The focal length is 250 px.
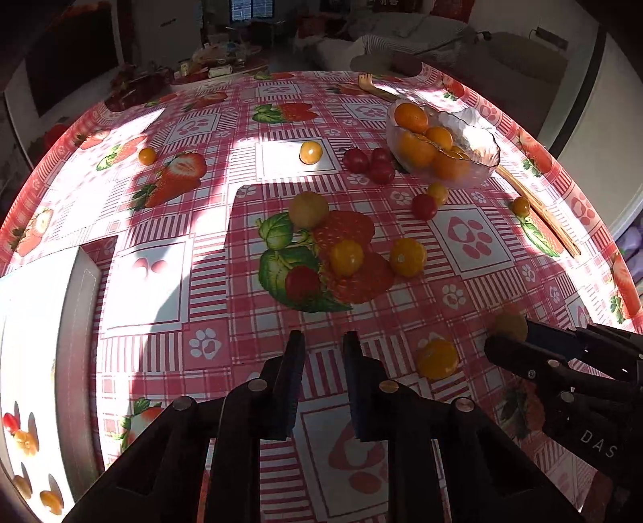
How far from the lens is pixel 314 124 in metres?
0.260

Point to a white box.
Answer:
(40,362)

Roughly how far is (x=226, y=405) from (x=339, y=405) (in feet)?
0.222

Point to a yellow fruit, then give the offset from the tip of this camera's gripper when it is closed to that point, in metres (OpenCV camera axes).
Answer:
[437, 358], offset (0.058, 0.007, -0.020)

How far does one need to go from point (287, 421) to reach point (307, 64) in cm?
321.2

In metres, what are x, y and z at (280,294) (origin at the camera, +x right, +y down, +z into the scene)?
(-0.025, 0.012, 0.142)

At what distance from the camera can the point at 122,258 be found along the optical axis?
0.147 meters

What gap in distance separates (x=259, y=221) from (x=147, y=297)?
0.096 m

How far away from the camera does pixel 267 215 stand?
0.574 feet

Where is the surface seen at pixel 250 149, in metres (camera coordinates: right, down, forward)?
(-0.074, -0.128, 0.223)

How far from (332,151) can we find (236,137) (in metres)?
0.113

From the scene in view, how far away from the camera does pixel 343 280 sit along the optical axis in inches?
5.92

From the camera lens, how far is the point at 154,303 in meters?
0.132

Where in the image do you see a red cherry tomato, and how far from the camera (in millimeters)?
[302,281], 147 millimeters

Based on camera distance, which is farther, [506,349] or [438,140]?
[438,140]

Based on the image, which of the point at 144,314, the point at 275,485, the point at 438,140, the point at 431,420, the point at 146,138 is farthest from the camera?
the point at 146,138

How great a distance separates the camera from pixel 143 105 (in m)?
0.344

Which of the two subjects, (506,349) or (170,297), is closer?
(506,349)

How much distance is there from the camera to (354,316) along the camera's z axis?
0.139m

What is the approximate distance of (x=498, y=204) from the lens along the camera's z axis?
210mm
